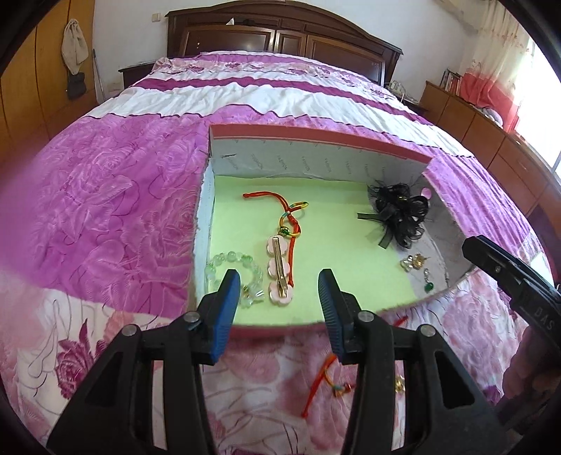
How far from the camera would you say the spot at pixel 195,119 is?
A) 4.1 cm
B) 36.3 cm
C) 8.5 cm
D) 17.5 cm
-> B
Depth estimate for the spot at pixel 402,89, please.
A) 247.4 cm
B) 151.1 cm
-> B
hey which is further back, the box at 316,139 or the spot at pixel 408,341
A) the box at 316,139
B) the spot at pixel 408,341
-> A
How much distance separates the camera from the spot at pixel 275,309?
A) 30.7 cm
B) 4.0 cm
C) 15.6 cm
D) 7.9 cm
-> C
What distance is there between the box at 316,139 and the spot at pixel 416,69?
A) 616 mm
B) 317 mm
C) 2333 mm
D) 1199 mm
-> C
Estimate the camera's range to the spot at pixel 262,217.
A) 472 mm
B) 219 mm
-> B
